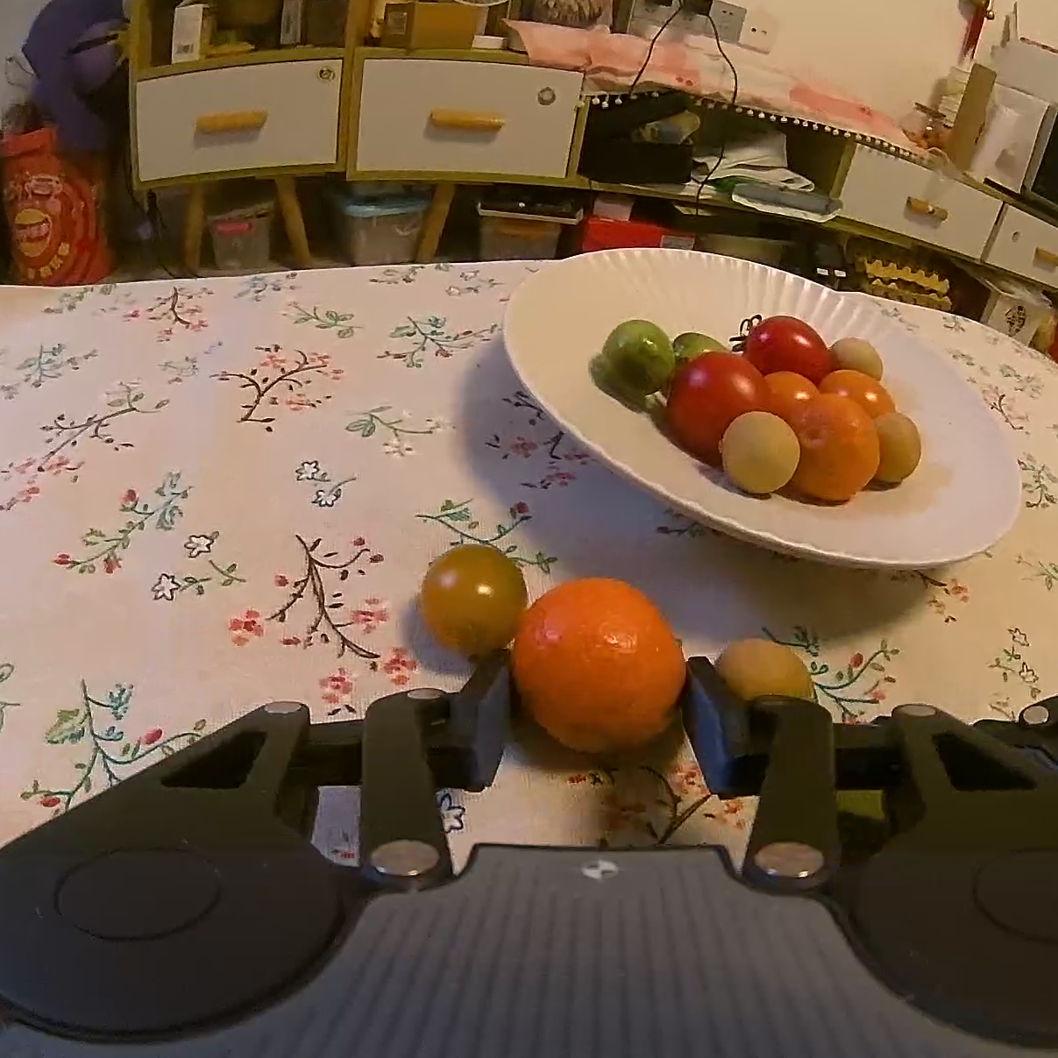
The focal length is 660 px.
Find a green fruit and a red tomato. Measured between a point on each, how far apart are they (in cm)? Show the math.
Green fruit: pixel (640, 355), depth ≈ 22.5 cm
Red tomato: pixel (717, 386), depth ≈ 22.2 cm
Offset in the image plane ≈ 2.9 cm
Depth offset = 22.5 − 22.2 = 0.3 cm
Total distance = √(offset in the image plane² + depth offset²) = √(2.9² + 0.3²) = 2.9 cm
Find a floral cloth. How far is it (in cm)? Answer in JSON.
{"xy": [187, 509], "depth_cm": 18.3}
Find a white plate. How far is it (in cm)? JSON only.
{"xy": [961, 498], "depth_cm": 21.5}
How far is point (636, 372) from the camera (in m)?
0.228
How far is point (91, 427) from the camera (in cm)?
19.8
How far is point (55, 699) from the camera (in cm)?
12.6
